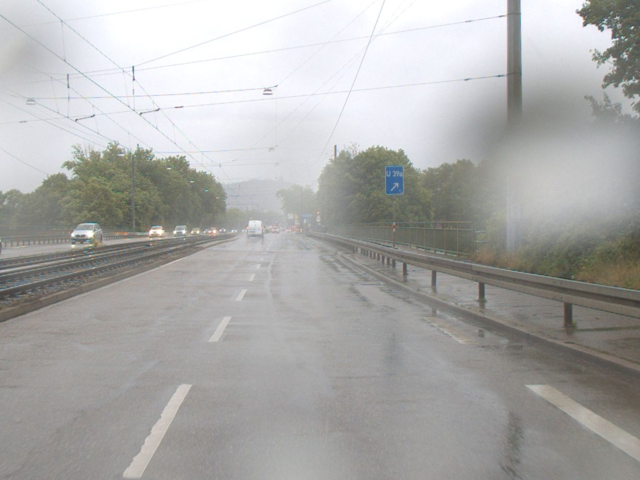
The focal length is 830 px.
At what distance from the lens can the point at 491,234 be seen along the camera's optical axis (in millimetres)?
28082

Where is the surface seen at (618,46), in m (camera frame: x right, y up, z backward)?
(9.00, 5.58, -25.13)

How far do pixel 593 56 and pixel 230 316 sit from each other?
16.5 metres

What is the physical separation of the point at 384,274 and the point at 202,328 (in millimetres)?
12201

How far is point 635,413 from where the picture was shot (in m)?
6.98

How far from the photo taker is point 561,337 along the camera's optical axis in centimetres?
1101

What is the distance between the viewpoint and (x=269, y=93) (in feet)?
157

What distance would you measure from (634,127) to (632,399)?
18922 mm

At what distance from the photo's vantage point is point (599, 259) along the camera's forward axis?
1911cm

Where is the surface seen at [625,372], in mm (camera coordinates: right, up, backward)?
(3257, -1343, -8962)

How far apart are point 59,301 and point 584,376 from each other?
10.5 m

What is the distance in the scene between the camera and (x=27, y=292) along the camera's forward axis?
16891 mm

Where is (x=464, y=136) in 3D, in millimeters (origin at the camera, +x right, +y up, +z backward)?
(4768, 3264, -27391)

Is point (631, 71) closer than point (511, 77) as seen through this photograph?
Yes

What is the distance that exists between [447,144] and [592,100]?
185 inches

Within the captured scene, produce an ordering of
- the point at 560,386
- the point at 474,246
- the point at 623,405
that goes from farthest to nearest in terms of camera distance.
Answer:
the point at 474,246 → the point at 560,386 → the point at 623,405

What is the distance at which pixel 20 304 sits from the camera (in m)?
13.8

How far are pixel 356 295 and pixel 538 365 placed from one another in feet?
61.1

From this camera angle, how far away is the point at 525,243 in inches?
1092

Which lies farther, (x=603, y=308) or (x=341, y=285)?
(x=341, y=285)

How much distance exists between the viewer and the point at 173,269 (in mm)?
27199

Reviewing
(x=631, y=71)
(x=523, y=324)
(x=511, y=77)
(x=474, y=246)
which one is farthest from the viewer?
(x=474, y=246)

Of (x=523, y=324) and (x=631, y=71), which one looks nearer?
(x=523, y=324)
